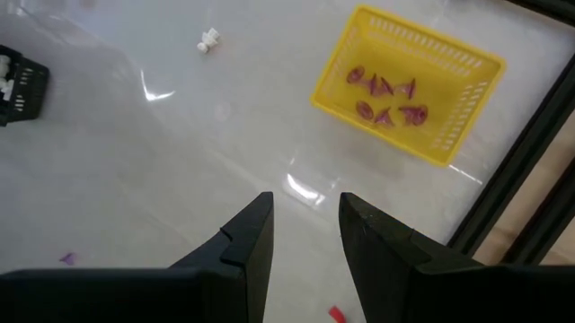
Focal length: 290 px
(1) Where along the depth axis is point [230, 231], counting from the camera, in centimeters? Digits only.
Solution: 7.5
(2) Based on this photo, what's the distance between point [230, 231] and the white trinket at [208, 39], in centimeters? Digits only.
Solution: 36.9
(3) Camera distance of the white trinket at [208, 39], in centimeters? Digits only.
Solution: 38.6
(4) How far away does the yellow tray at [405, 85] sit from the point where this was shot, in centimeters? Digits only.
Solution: 33.4
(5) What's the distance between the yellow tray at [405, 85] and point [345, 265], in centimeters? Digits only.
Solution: 22.7
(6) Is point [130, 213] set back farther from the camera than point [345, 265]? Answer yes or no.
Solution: Yes.
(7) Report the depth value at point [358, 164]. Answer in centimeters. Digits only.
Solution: 35.6
